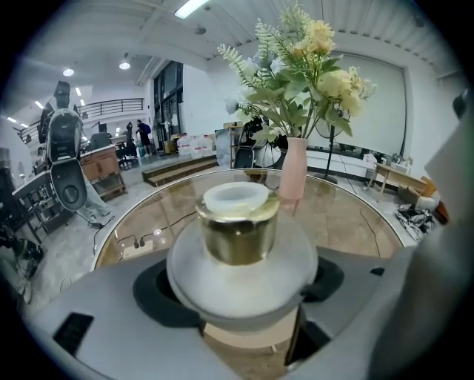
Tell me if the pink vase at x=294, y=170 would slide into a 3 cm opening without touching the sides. Nope
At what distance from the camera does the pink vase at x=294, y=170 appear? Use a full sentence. From the viewpoint of this photo, the pink vase at x=294, y=170 is 21.0 cm away.
